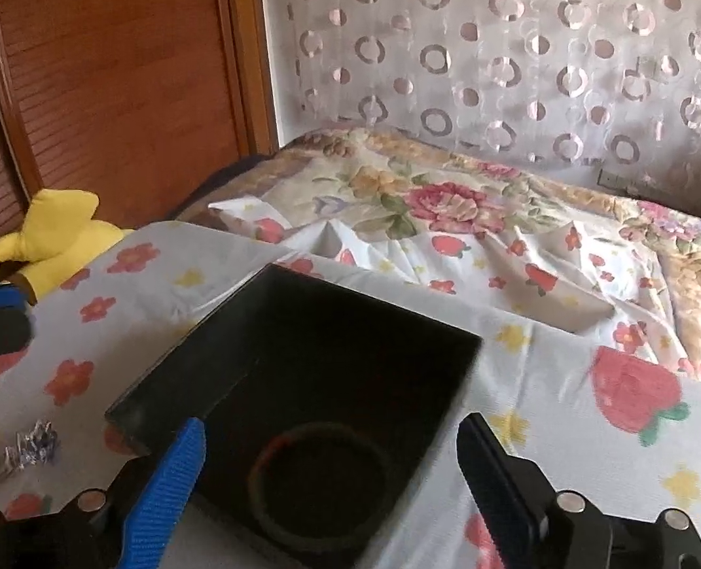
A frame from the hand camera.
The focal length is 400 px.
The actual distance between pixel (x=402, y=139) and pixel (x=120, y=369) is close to 1.2m.
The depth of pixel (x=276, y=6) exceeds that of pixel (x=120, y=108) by 1.0m.
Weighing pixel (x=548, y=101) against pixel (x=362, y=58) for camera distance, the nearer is pixel (x=548, y=101).
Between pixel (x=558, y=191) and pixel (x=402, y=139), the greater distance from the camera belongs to pixel (x=402, y=139).
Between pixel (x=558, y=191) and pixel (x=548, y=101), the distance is 0.8m.
